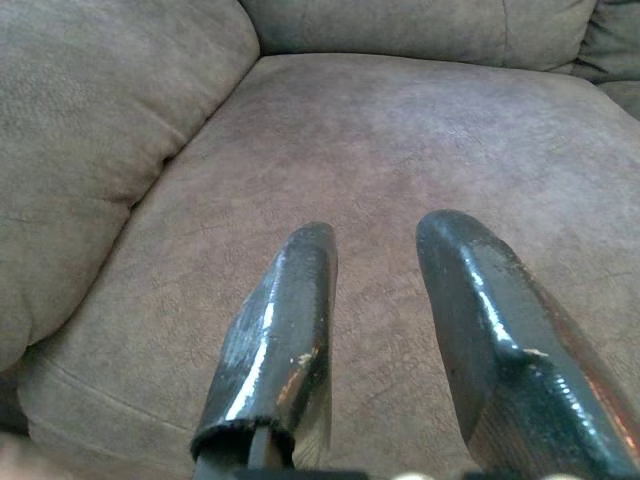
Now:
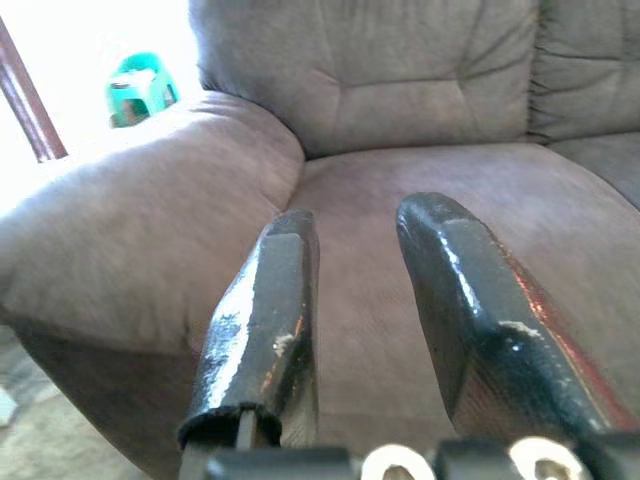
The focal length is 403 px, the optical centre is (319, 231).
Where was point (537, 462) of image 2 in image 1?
out of view
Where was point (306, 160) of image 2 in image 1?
[260, 55]
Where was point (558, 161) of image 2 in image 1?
[612, 113]
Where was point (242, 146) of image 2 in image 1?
[132, 17]
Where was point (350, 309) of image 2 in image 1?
hidden
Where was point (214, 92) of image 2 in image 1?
out of view
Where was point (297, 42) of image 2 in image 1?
out of view
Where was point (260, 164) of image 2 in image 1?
[158, 52]
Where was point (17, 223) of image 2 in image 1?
out of view
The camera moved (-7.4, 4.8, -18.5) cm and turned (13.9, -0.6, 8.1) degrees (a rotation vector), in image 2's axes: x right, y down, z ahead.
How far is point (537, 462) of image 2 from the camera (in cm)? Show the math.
In image 1: out of view, so can't triangulate
Estimated depth: about 5.5 cm
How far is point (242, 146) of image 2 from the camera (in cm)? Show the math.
In image 1: (132, 17)
Lens distortion: small
Corrected for the turn = (132, 17) rotated by (-13.9, 0.6, -8.1) degrees = (133, 155)
Disparity in x = 133 - 242 = -109 px
Pixels from centre = 133 - 319 = -186 px
Depth = (focal length * move right - pixels from centre * move ahead) / disparity = (403 * (-7.4) - (-186) * (-18.5)) / (-109) = (-2982.2 - 3441) / (-109) = -6423.2 / (-109) = 58.9 cm
